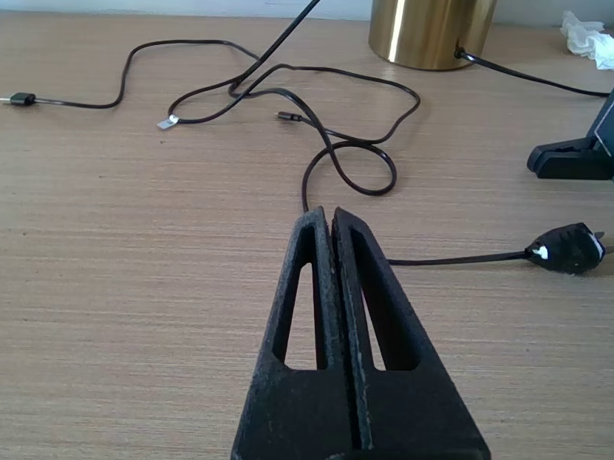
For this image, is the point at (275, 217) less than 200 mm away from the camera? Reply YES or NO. NO
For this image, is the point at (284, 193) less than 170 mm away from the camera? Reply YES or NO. NO
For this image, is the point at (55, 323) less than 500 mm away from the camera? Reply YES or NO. YES
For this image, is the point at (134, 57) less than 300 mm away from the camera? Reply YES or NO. NO
